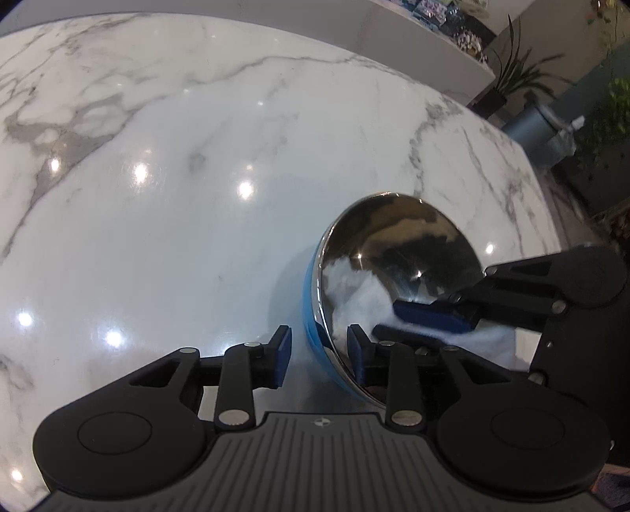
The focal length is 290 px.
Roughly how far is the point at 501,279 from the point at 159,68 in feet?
1.143

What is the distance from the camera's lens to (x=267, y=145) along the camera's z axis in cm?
23.6

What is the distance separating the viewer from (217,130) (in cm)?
22.2

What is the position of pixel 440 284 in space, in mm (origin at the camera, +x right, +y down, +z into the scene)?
(80, 15, 185)

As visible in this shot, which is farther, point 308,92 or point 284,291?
point 308,92

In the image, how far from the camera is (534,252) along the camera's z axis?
37.6 centimetres

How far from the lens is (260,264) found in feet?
0.651

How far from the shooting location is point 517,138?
1.373 m

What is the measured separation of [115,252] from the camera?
0.160 m

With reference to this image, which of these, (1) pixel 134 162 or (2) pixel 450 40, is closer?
(1) pixel 134 162

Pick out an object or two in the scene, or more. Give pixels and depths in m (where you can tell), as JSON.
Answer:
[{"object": "grey bin", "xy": [535, 126], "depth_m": 1.236}, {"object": "glossy white marble table", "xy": [177, 177], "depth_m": 0.194}, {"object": "blue outer skin", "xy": [309, 303]}]

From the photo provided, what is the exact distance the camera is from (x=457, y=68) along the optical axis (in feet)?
3.731

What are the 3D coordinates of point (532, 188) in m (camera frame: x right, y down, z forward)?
(0.433, -0.151, 0.471)

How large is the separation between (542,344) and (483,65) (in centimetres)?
168.2

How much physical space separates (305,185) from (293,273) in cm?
7.7

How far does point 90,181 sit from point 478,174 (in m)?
0.458

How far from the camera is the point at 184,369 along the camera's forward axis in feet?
0.263
